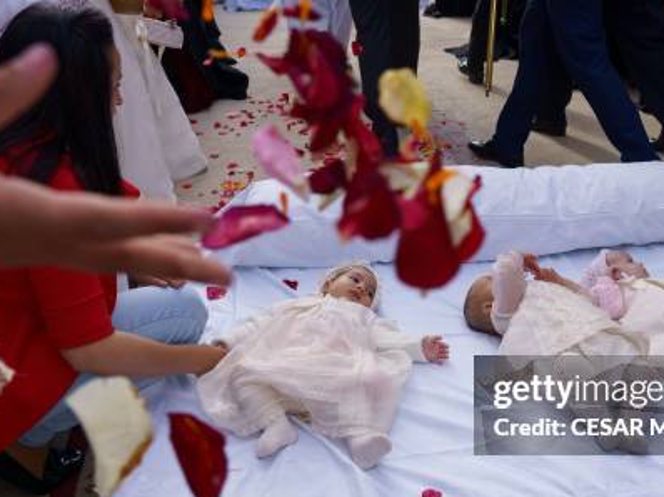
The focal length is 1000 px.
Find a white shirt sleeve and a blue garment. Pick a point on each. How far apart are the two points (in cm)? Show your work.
White shirt sleeve: at (508, 289), depth ≈ 225.7 cm
Blue garment: at (142, 322), depth ≈ 215.6 cm
Offset in the image plane ≈ 80.2 cm
Depth offset = 225.7 - 215.6 = 10.1 cm
Total distance = √(offset in the image plane² + depth offset²) = √(80.2² + 10.1²) = 80.8 cm
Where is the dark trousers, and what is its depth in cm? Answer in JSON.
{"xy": [594, 62], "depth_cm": 334.8}
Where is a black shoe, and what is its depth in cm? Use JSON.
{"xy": [24, 477], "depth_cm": 214.3}
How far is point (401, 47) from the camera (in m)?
3.456
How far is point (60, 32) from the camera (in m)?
1.749
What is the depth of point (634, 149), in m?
3.415
